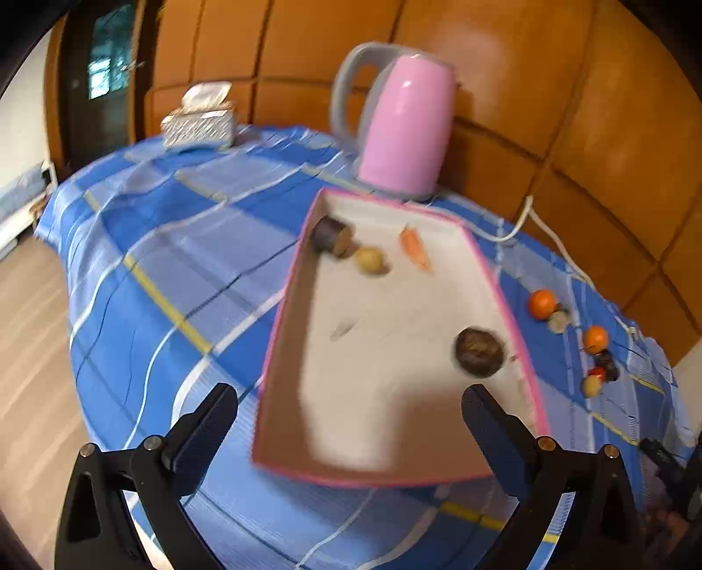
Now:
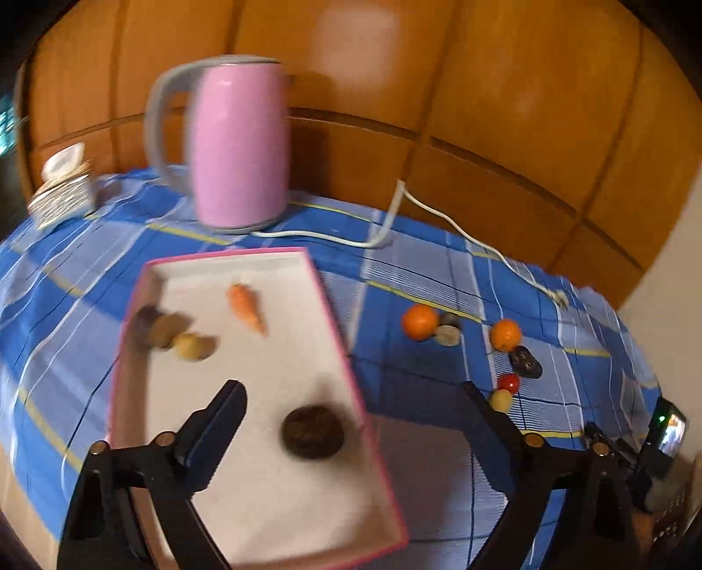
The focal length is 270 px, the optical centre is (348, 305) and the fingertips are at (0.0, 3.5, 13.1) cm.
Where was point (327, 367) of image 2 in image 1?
[483, 311]
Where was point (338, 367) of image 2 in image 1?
[498, 310]
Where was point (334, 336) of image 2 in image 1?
[495, 286]
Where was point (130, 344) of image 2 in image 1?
[308, 242]
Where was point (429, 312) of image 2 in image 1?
[551, 297]
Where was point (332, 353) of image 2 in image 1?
[492, 300]
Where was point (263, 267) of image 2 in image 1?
[426, 225]
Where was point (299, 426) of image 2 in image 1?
[477, 338]
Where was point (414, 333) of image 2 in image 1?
[538, 310]
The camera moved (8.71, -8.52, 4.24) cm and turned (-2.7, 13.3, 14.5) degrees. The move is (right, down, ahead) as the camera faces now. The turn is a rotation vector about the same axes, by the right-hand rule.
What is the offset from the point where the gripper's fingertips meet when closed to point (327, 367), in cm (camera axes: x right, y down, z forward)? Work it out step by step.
Same point in image 1: (483, 311)
Lens distortion: small
With the camera's turn undone = (483, 311) rotated by (2.7, -13.3, -14.5) degrees = (408, 275)
Parallax in y = 275 - 367 = -92 px
Pixels from centre = 275 - 305 = -30 px
Depth = (focal length * move down - pixels from centre * move ahead) / parallax = (270 * (-8.52) - (-30) * 4.24) / (-92) = (-2300.4 - (-127.2)) / (-92) = -2173.2 / (-92) = 23.6 cm
Right of the camera = (x - centre x) * depth / focal length = (327 - 348) * 23.6 / 270 = -1.8 cm
Down from the camera = (y - centre y) * depth / focal length = (367 - 305) * 23.6 / 270 = 5.4 cm
Offset = (right, down, depth) - fingertips = (-1.8, 5.4, 23.6) - (0.0, 3.5, 13.1) = (-1.8, 1.9, 10.5) cm
Between the fingers? no
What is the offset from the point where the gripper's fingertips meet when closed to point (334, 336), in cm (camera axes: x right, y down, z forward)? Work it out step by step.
Same point in image 1: (495, 286)
Lens distortion: too large to triangulate
Estimated depth ~ 22.3 cm
Right of the camera = (x - centre x) * depth / focal length = (334 - 348) * 22.3 / 270 = -1.2 cm
Down from the camera = (y - centre y) * depth / focal length = (336 - 305) * 22.3 / 270 = 2.6 cm
Offset = (right, down, depth) - fingertips = (-1.2, 2.6, 22.3) - (0.0, 3.5, 13.1) = (-1.2, -0.9, 9.2) cm
Between the fingers? no
